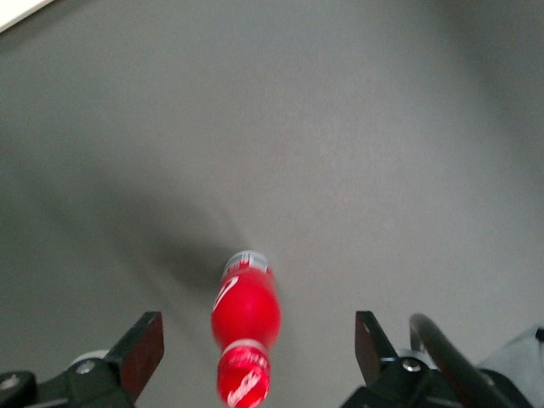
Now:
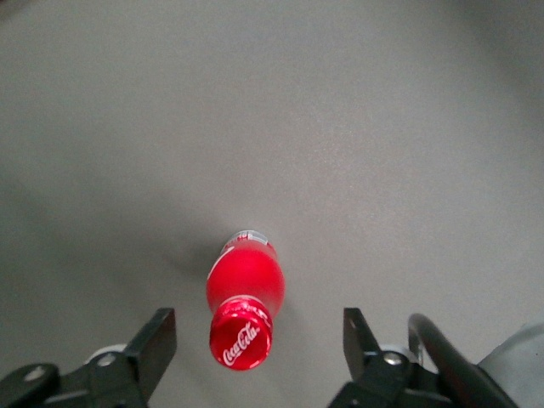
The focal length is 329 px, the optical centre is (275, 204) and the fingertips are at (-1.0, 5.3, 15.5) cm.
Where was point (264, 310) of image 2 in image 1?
[264, 356]
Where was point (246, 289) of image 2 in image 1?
[248, 332]
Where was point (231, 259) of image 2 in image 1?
[235, 296]
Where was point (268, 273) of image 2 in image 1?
[267, 311]
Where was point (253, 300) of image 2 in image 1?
[255, 350]
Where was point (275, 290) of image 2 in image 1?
[273, 326]
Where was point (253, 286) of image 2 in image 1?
[254, 328]
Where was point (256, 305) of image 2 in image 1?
[257, 355]
